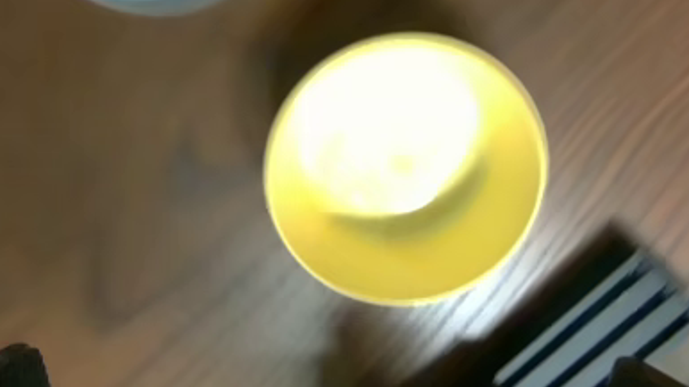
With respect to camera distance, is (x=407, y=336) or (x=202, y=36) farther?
(x=407, y=336)

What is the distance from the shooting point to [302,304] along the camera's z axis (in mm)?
310

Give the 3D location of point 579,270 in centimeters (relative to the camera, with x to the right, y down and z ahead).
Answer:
(12.2, 4.0, 30.8)

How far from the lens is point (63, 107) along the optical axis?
10.57 inches

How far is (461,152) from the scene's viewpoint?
28.2 cm

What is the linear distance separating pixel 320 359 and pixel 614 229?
0.557 ft

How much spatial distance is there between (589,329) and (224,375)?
0.643 ft

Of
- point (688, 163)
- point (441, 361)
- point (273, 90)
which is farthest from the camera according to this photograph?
point (441, 361)

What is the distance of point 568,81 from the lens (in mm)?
275

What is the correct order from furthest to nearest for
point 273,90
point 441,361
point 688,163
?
point 441,361 > point 688,163 > point 273,90

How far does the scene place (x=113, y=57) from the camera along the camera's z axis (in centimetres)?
26.2

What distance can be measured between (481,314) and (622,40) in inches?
6.02

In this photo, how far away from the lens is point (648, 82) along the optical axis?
276 millimetres

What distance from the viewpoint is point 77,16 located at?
0.836ft

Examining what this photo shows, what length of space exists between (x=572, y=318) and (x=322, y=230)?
0.135m

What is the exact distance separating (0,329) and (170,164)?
139mm

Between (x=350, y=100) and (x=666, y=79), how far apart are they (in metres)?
0.148

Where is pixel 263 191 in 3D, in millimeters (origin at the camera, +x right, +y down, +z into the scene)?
(-41, -1, 287)

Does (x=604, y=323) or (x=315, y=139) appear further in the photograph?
(x=604, y=323)

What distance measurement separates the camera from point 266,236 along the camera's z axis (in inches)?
11.65

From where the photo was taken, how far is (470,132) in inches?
10.96

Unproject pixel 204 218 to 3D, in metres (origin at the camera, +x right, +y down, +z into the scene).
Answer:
(-0.071, 0.013, 0.291)

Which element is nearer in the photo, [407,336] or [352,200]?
[352,200]
